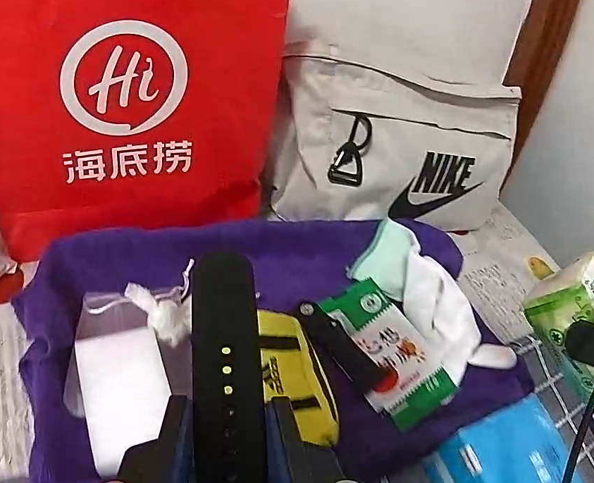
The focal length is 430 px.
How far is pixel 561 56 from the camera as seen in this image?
0.572m

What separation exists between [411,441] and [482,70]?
1.946ft

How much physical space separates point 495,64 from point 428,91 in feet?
1.066

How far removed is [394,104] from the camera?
1.249ft

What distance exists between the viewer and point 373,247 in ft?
1.279

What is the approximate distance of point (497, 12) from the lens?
54.7 cm

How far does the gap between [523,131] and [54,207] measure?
711mm

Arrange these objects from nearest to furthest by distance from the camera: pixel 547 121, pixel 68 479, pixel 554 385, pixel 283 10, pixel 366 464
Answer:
pixel 68 479
pixel 366 464
pixel 283 10
pixel 554 385
pixel 547 121

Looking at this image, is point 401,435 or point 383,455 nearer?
point 383,455

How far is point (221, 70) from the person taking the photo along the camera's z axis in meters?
0.282

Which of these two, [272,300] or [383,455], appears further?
[272,300]

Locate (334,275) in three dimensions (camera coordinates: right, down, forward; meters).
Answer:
(0.033, 0.029, 0.382)

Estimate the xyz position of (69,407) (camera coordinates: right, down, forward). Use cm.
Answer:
(-13.3, 9.7, 21.7)

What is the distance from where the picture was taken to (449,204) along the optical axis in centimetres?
44.8

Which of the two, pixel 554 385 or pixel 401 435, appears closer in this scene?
pixel 401 435

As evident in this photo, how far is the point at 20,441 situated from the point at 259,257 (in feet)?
0.783

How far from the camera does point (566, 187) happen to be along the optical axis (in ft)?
2.041

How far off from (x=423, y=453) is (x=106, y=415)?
19.7cm

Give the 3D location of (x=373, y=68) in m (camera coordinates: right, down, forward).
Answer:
(0.071, -0.154, 0.361)

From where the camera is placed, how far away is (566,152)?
0.611 m

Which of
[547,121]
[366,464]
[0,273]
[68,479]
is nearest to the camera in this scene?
[68,479]

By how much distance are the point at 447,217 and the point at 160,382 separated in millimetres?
360

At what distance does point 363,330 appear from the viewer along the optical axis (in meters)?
0.325
